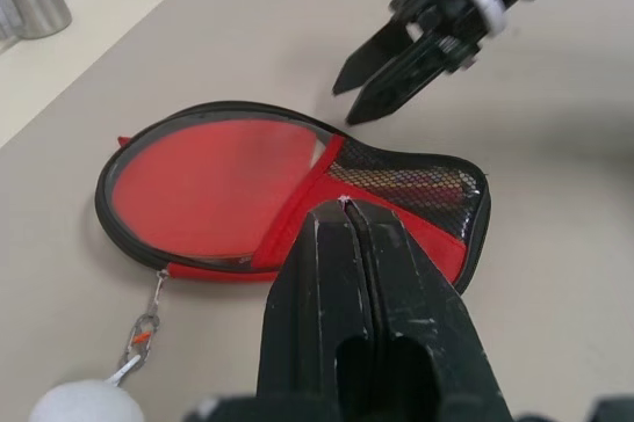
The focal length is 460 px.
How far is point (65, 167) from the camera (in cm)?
38.8
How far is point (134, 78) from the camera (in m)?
0.48
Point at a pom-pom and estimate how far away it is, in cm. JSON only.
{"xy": [80, 419], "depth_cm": 21.4}
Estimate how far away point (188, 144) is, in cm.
36.9
